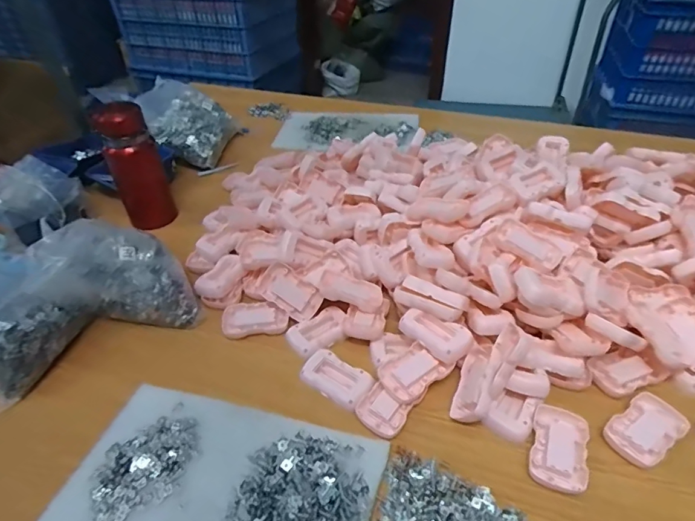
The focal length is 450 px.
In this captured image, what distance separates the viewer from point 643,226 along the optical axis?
0.650 meters

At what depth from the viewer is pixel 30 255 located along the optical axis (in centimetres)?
59.9

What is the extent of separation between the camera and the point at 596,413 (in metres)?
0.512

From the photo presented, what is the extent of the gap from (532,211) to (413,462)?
38.0 centimetres

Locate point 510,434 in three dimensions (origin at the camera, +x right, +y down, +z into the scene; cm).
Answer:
(18.1, 19.2, 49.3)

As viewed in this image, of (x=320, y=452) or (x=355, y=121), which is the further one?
(x=355, y=121)

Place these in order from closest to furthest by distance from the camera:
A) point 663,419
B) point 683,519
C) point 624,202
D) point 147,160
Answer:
point 683,519 → point 663,419 → point 624,202 → point 147,160

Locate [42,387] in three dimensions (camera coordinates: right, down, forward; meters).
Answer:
(-0.383, 0.160, 0.560)

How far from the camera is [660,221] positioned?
62.8cm

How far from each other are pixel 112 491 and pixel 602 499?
1.632ft

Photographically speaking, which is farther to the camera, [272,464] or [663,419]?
[663,419]

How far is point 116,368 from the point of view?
576 millimetres

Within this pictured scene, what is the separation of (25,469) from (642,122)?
2.766 m

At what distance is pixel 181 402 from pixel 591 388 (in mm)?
490

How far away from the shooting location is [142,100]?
118.6 cm

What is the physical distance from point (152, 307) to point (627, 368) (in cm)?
63.1

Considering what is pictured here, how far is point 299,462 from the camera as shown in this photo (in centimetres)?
45.1

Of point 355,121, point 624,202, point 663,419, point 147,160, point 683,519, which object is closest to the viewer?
point 683,519

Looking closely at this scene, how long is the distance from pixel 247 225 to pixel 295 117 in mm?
574

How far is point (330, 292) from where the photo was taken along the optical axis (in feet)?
2.010

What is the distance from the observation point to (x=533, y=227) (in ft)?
2.135

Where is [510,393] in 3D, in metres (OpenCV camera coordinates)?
(0.193, 0.157, 0.527)
